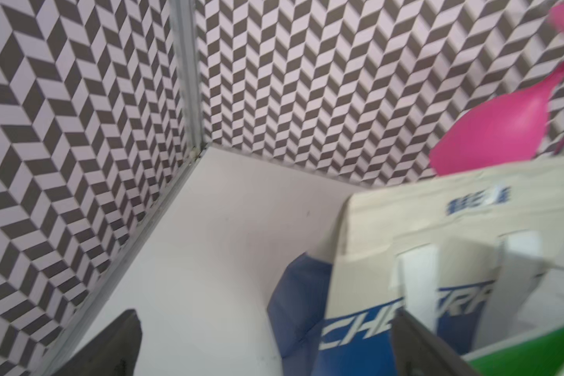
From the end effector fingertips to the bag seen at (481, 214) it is 6 in.
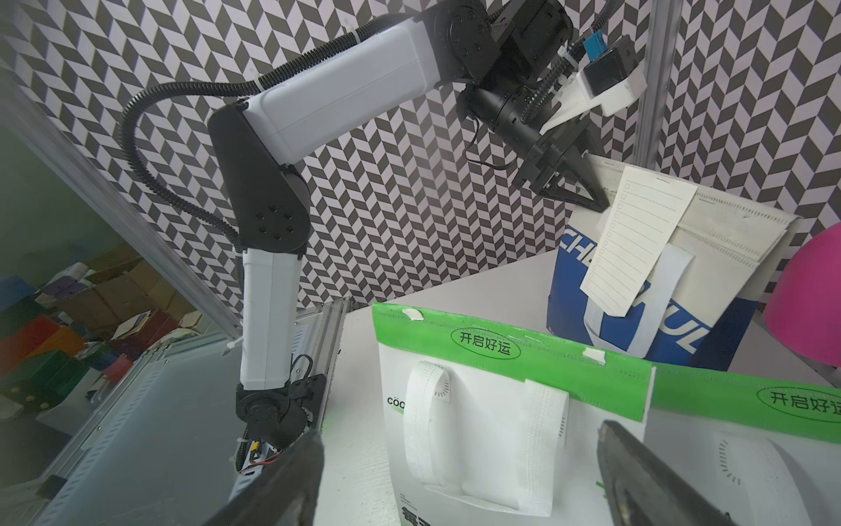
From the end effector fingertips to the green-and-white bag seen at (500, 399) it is 4 in.
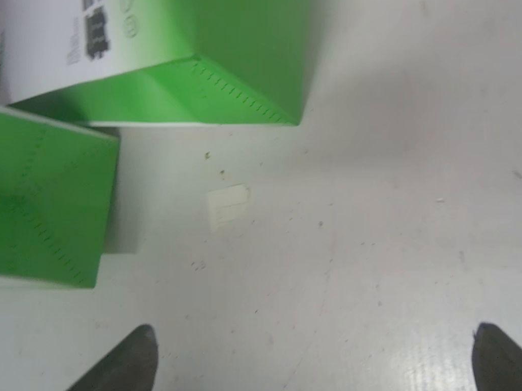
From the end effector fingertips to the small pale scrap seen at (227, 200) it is 6 in.
